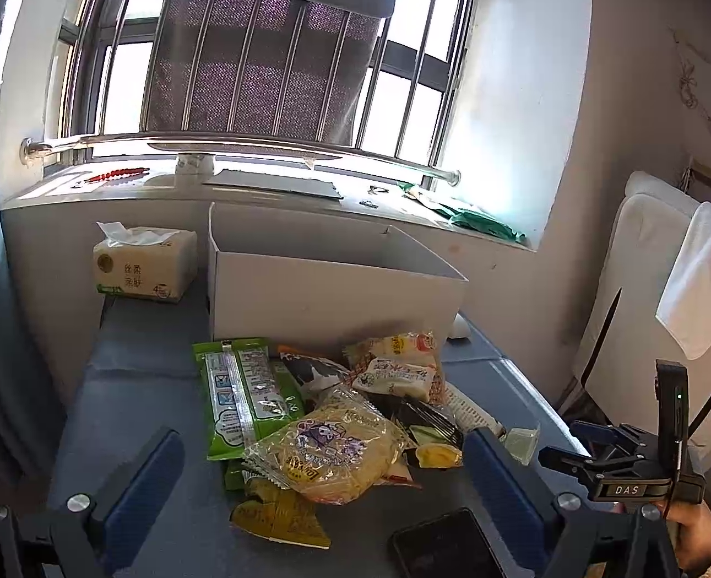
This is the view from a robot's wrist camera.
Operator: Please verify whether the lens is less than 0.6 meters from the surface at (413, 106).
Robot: No
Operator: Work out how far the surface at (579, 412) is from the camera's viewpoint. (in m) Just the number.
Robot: 1.289
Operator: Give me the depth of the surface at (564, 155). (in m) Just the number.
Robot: 0.686
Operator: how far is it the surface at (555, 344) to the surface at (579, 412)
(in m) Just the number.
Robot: 0.599
